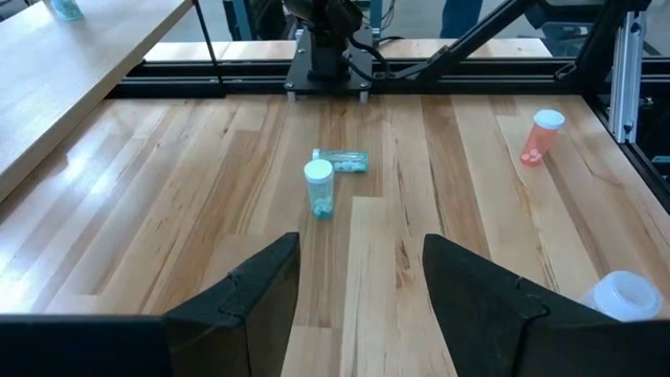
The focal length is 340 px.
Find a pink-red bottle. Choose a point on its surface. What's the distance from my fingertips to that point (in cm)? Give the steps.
Where the fingertips would meet: at (368, 251), depth ~ 11.0 cm
Pink-red bottle: at (537, 136), depth ~ 36.6 cm
Forward = object depth - fingertip depth = 36.6 - 11.0 = 25.6 cm
Right of the fingertips ~ 20.7 cm
Down from the fingertips ~ -7.9 cm
Total distance = sqrt(forward**2 + right**2 + down**2) = sqrt(25.6**2 + 20.7**2 + (-7.9)**2) = 33.9 cm
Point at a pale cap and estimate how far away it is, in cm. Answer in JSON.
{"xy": [318, 169], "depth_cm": 31.8}
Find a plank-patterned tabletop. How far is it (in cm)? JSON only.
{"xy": [188, 209], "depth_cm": 37.2}
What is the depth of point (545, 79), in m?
0.481
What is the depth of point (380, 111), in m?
0.478
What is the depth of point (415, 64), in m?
0.531
